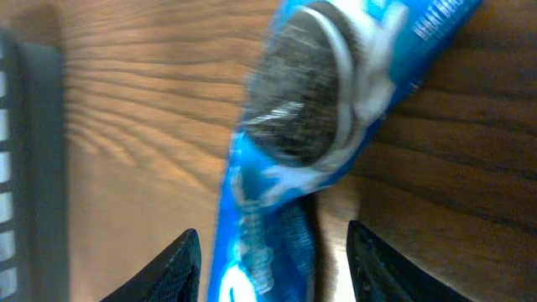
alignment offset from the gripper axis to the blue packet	right: 2.2 centimetres, up: 6.6 centimetres
